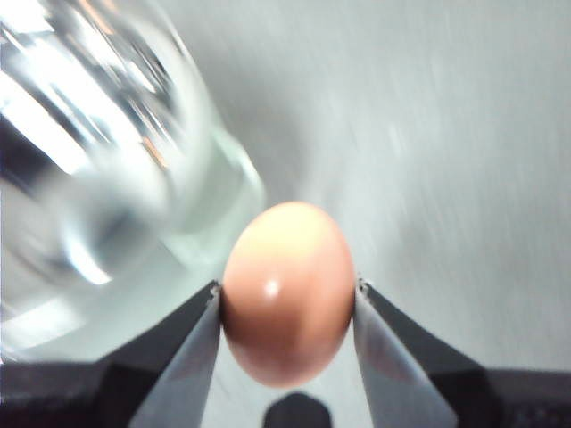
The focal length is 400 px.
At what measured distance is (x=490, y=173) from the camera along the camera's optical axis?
348 mm

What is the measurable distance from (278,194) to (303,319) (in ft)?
0.833

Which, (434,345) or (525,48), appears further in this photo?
(525,48)

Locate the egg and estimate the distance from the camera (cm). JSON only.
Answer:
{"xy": [287, 292], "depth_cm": 10.7}

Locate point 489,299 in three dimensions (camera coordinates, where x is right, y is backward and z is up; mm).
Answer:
(151, -311, -67)

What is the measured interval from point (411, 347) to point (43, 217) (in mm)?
317

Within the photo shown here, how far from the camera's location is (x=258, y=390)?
0.300m

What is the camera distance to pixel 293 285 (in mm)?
107

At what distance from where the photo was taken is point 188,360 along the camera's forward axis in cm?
9.3

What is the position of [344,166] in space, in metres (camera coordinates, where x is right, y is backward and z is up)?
(0.047, -0.361, 0.042)

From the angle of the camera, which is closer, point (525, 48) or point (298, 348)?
point (298, 348)

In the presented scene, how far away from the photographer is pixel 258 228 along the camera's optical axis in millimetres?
121

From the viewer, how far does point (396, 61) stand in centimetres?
39.6

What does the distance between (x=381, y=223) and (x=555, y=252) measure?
13.6 centimetres

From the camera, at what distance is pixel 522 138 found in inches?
14.06

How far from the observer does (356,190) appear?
1.154 ft

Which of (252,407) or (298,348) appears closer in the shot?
(298,348)

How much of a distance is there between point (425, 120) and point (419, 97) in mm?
26
